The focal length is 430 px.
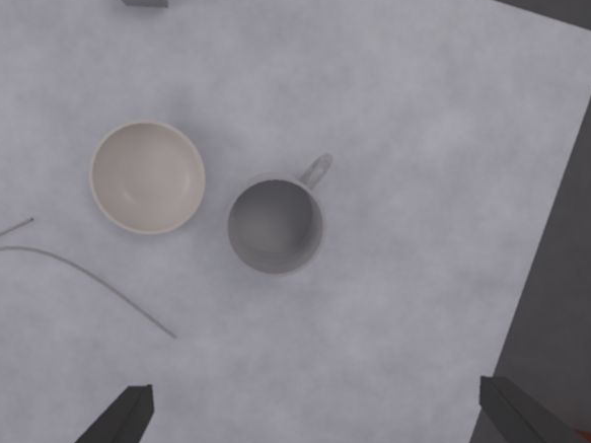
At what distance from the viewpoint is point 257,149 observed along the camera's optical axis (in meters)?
0.43

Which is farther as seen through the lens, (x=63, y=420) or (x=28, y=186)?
(x=63, y=420)

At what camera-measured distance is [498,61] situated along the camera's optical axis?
43.6 cm

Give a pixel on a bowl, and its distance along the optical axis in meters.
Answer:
[147, 176], 0.424 meters

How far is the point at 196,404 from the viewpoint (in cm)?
47.0

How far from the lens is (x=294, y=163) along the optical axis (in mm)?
437

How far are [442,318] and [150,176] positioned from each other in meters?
0.35

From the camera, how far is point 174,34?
0.41 meters

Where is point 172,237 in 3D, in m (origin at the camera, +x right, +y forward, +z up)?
(-0.127, 0.439, -0.017)

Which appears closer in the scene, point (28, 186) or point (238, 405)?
point (28, 186)

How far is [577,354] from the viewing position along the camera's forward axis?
1303mm

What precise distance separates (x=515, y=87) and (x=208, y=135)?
1.037 feet

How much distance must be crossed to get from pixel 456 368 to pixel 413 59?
33.8cm

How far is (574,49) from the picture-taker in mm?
439

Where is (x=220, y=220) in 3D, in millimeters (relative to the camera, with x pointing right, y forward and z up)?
(-78, 440, 1)

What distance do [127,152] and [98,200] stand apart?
0.178 feet

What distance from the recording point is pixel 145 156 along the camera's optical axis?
421mm
